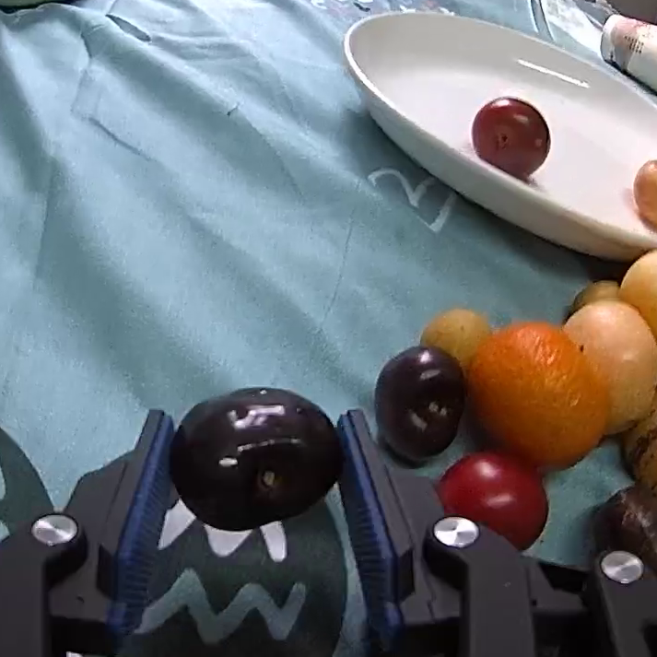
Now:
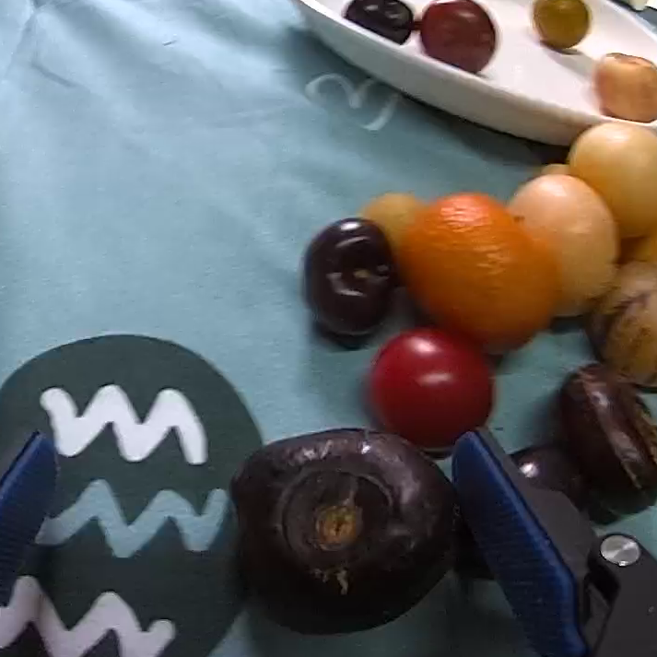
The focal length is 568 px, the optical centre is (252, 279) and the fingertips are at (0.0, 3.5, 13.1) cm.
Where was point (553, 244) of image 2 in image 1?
[606, 372]
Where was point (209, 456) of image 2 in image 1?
[288, 554]
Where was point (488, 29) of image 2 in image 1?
[542, 134]
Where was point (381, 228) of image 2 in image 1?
[452, 353]
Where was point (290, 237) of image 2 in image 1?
[359, 345]
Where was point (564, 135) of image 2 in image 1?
[610, 250]
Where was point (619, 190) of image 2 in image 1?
out of view
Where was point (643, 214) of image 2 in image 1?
out of view
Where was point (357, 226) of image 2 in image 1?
[432, 357]
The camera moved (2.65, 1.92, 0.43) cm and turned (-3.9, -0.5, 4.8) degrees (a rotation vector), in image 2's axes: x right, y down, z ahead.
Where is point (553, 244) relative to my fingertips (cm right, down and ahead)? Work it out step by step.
Match in image 1: (606, 372)
Lens distortion: too large to triangulate
Depth by eye ≈ 15.1 cm
Right of the camera ≈ 8.9 cm
Down from the camera ≈ -1.0 cm
From the fingertips = (right, down, depth) - fingertips = (8.9, -1.0, 15.1) - (0.0, 3.5, 13.1) = (8.9, -4.5, 2.0) cm
Between the fingers? no
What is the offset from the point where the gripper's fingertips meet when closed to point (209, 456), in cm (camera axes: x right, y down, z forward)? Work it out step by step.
Match in image 1: (288, 554)
Lens distortion: too large to triangulate
Depth by eye ≈ 13.3 cm
Right of the camera ≈ -1.0 cm
Down from the camera ≈ 4.3 cm
From the fingertips = (right, down, depth) - fingertips = (-1.0, 4.3, 13.3) - (0.0, 3.5, 13.1) = (-1.0, 0.8, 0.2) cm
Between the fingers? yes
